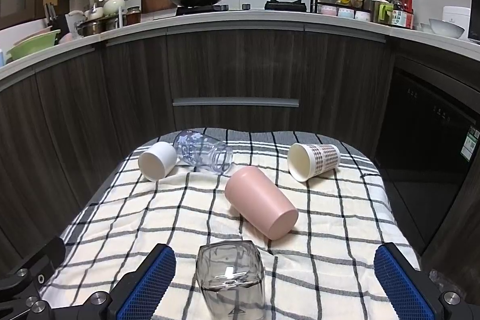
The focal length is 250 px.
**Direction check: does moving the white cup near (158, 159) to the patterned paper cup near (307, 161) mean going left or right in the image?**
right

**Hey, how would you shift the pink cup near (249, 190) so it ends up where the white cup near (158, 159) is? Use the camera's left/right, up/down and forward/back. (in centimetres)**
18 centimeters left / 5 centimeters up / 7 centimeters forward

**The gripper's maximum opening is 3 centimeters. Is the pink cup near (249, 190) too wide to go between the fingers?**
yes

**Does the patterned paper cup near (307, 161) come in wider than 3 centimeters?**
yes

